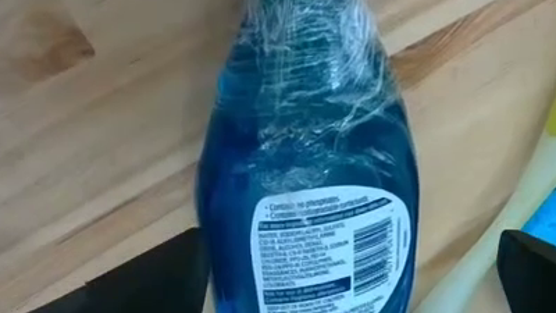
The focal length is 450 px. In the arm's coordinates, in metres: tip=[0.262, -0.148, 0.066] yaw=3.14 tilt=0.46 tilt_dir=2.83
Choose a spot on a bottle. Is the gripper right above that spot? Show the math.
Bottle: at (307, 221)
Going straight down, the gripper lands at: (325, 210)
Error right in the picture ≈ -0.005 m
Error up in the picture ≈ -0.003 m
Picture right, in the arm's axes = (cos(yaw), sin(yaw)) = (cos(3.14), sin(3.14)) = (-1.000, 0.002)
Picture up, in the arm's axes = (-sin(yaw), cos(yaw)) = (-0.002, -1.000)
Move = error right * picture right + error up * picture up = -0.005 * (-1.000, 0.002) + (-0.003) * (-0.002, -1.000) = (0.005, 0.003) m
New position = tip + move = (0.262, -0.148) + (0.005, 0.003) = (0.267, -0.145) m
Distance to move = sqrt(0.005^2 + 0.003^2) = 0.006 m
Lined up (within 0.02 m)? 0.006 < 0.02, so yes
